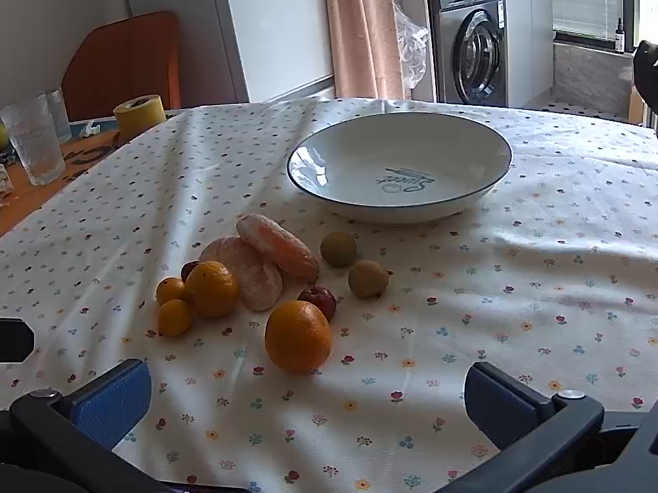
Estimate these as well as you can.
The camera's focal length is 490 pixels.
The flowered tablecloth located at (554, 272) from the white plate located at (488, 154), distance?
15 cm
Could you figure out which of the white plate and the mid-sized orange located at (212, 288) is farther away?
the white plate
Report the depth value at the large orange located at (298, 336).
27 cm
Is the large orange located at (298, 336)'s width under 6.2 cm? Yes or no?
yes
